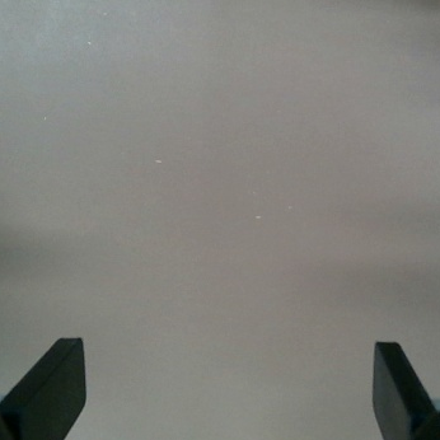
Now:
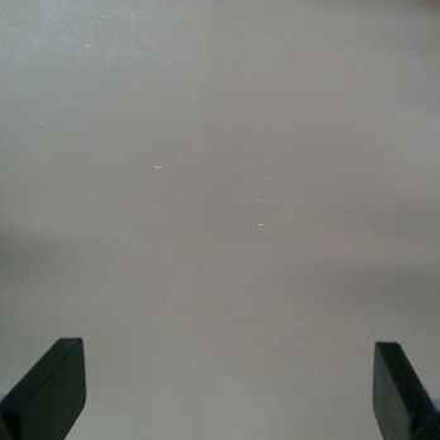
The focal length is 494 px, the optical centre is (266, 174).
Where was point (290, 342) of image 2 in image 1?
[288, 333]
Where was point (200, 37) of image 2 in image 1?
[200, 35]
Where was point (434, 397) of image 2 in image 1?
on the gripper
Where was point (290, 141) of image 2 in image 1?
[288, 136]
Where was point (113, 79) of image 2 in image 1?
[115, 76]
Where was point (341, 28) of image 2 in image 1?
[337, 26]
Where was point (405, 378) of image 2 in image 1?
on the gripper
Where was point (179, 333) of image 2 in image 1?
[180, 325]
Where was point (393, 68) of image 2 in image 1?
[388, 64]
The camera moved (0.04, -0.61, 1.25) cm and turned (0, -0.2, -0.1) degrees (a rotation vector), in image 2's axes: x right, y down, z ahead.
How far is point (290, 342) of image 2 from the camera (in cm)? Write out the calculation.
Match in image 1: (288, 333)
Lens distortion: small
Corrected for the turn = (288, 333) rotated by (0, 0.2, 0.1) degrees = (289, 333)
Disparity in y = 333 − 342 = -9 px, too small to triangulate
Depth ≈ 56.5 cm
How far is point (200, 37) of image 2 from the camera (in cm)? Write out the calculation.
Match in image 1: (200, 35)
Lens distortion: small
Corrected for the turn = (200, 35) rotated by (0, 0.2, 0.1) degrees = (202, 35)
Disparity in x = 202 − 200 = 2 px, too small to triangulate
Depth ≈ 50.6 cm
